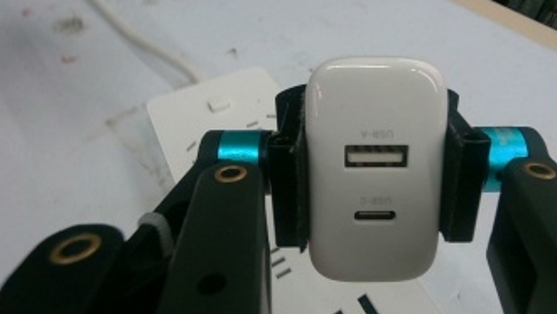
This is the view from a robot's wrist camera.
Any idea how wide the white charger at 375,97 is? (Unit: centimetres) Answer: 3.2 cm.
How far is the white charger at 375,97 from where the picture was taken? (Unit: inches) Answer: 3.4 in.
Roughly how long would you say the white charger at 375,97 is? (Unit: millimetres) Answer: 57 mm.
